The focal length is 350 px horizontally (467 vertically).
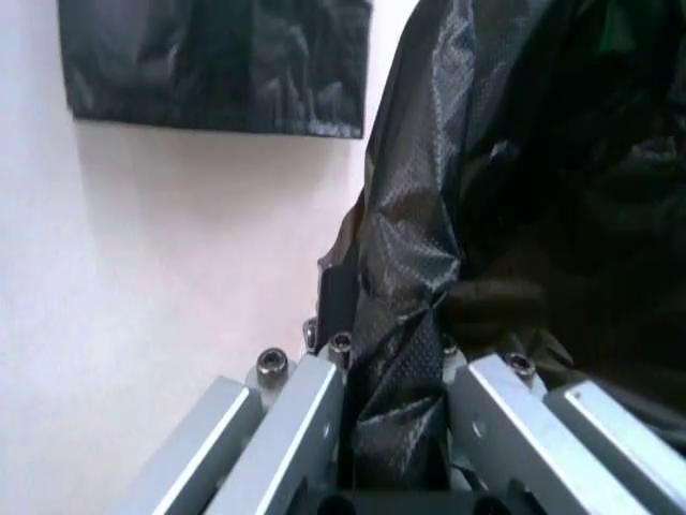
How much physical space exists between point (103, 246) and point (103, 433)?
164 mm

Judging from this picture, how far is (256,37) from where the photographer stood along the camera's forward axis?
0.937 feet

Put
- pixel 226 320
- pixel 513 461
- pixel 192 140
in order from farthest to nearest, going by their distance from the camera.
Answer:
pixel 226 320
pixel 192 140
pixel 513 461

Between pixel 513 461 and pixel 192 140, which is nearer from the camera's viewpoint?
pixel 513 461

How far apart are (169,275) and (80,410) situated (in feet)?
0.45

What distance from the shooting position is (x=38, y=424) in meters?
0.34

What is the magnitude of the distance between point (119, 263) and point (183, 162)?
0.318 ft

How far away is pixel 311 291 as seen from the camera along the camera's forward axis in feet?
1.59

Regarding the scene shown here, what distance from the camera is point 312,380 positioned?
0.276 feet

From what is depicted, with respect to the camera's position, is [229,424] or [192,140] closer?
[229,424]

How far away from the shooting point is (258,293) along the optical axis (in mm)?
439

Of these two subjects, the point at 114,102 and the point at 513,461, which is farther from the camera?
the point at 114,102

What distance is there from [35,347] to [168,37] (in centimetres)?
25.0

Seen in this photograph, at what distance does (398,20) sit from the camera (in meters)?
0.44

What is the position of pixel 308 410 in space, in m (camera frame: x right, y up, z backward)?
(-0.007, -0.025, -0.076)

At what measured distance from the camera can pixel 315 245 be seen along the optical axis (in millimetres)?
466

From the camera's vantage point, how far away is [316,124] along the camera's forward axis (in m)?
0.36

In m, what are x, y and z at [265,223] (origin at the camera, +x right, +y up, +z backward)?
(-0.091, 0.032, -0.417)

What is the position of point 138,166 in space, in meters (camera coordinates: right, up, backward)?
(-0.191, 0.066, -0.325)

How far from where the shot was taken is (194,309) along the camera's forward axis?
0.40m

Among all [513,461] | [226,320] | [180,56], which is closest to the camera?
[513,461]

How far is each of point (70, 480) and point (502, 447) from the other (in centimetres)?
46.4

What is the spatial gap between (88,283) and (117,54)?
0.17 m
